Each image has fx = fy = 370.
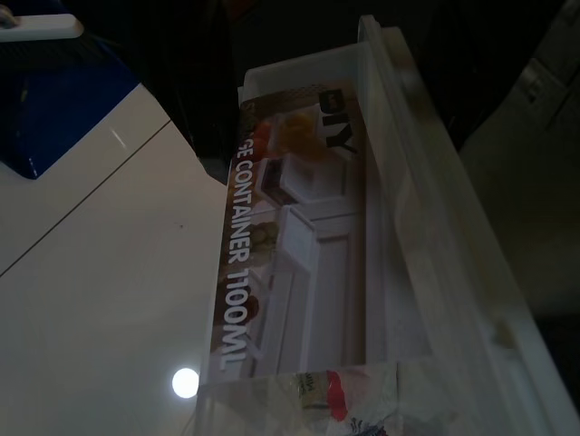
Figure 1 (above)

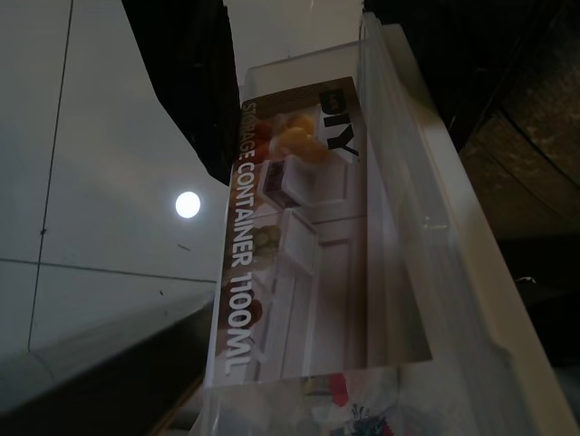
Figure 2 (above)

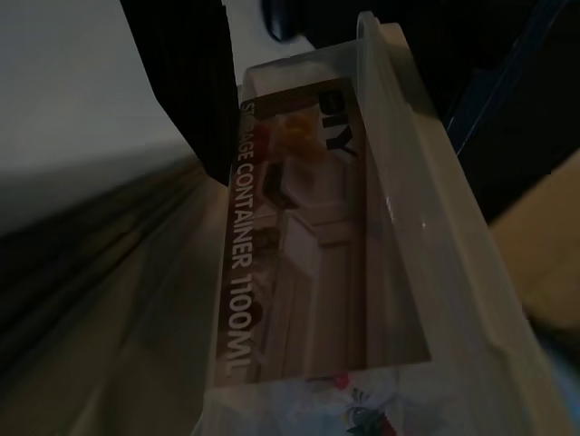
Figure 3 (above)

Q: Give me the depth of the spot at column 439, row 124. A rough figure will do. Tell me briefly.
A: I'd say 7 cm.
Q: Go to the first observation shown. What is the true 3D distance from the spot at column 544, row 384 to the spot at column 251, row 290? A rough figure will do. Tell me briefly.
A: Best guess: 5 cm.
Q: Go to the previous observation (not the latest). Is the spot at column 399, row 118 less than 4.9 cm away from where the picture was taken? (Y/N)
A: N
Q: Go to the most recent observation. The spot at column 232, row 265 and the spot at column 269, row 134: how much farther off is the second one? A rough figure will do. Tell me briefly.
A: Approximately 2 cm.
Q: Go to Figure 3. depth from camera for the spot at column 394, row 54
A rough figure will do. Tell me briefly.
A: Estimated at 8 cm.
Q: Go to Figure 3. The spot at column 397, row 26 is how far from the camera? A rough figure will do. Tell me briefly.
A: About 9 cm from the camera.
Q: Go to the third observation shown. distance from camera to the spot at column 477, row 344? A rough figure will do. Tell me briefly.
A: Roughly 7 cm from the viewpoint.
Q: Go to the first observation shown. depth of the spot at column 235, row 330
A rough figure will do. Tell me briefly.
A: Somewhere near 7 cm.
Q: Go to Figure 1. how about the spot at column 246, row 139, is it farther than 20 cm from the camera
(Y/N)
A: N
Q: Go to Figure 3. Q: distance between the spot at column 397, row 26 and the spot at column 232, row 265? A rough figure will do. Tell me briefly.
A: Around 7 cm.
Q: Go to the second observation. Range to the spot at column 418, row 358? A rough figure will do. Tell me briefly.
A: Estimated at 8 cm.
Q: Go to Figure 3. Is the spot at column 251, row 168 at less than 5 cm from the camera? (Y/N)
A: N
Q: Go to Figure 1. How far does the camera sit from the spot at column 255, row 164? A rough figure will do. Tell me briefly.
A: It's 9 cm away.
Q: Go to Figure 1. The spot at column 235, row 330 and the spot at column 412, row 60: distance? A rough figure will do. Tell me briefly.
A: Roughly 7 cm in a straight line.
